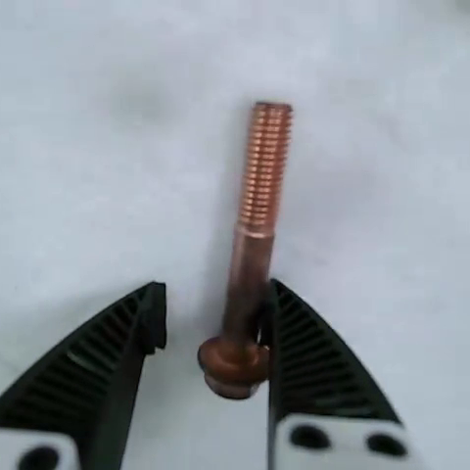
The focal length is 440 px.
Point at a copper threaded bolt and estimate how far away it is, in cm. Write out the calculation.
Location: (233, 362)
Opposite edges: (229, 398), (257, 102)
Size in the image = sqrt((257 - 229)**2 + (398 - 102)**2) = 297 px
Physical size ~ 7.7 cm
Depth = focal length * physical size / size in the image = 440 * 7.7 / 297 = 11.4 cm
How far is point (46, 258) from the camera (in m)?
0.12
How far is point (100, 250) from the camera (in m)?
0.12
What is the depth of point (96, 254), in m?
0.12
